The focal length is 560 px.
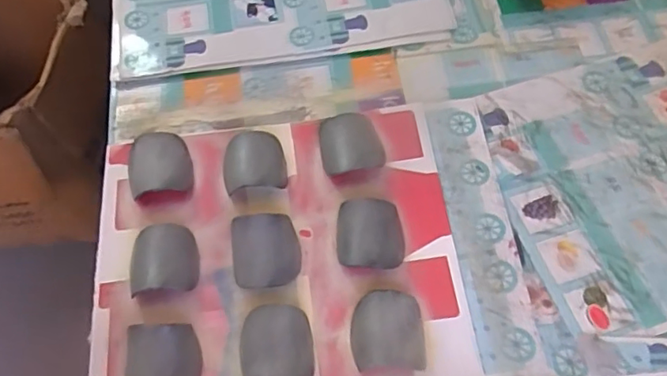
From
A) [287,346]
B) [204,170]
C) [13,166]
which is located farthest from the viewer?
[13,166]

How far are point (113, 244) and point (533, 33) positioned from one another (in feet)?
2.357

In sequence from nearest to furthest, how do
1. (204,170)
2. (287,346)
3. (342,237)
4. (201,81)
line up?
(287,346), (342,237), (204,170), (201,81)

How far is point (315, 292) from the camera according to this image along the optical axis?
2.297 ft

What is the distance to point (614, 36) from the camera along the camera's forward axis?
35.55 inches

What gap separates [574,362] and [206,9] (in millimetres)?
767

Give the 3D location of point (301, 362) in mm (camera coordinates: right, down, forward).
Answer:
(-36, 194, 618)

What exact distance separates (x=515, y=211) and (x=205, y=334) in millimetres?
435

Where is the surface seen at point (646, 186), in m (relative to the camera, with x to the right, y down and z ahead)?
(0.433, -0.002, 0.771)

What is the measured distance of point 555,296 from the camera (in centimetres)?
69.4

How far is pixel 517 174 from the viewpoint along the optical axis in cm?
77.5

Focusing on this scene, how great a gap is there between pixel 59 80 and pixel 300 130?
0.748 metres

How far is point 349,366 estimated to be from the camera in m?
0.661

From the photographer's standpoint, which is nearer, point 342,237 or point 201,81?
point 342,237

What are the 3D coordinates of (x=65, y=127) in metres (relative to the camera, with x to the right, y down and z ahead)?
(-0.637, -0.144, 1.321)

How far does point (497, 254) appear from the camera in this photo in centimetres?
71.6

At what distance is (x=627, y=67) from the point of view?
0.875 m

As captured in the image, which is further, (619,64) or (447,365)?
(619,64)

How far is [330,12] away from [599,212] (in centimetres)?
51.9

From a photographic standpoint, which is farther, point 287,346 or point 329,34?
point 329,34

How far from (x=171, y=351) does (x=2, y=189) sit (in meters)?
0.802

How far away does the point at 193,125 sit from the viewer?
82.7 cm

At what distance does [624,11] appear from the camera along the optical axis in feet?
3.060
